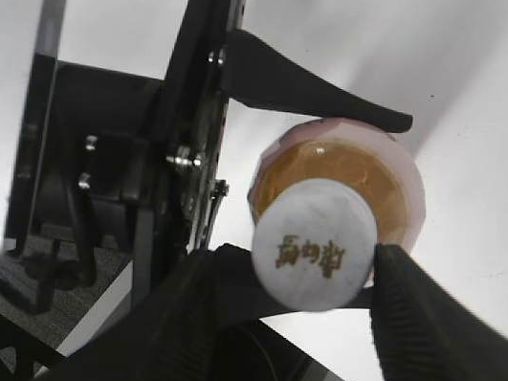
lateral and vertical gripper move to the white cap @ (316,244) (mm): right by 5, up by 16
